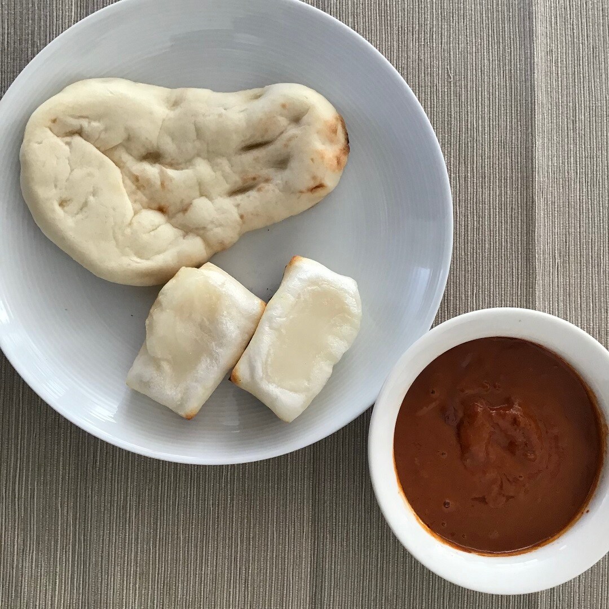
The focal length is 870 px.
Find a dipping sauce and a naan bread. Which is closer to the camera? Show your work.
Dipping sauce: pixel (497, 445), depth ≈ 39.4 cm
Naan bread: pixel (174, 171), depth ≈ 44.5 cm
Comparison: 39.4 < 44.5
Closer: dipping sauce
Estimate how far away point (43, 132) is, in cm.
42.9
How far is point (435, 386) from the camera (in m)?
0.399
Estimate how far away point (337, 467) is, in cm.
46.6
